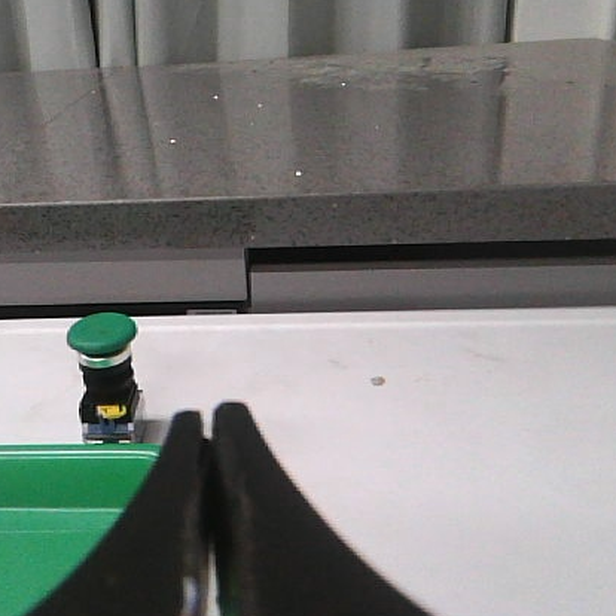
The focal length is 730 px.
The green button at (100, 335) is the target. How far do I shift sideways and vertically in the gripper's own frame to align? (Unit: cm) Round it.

Left: 6 cm, then down: 10 cm.

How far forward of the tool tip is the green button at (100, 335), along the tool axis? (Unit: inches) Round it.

About 10 in.

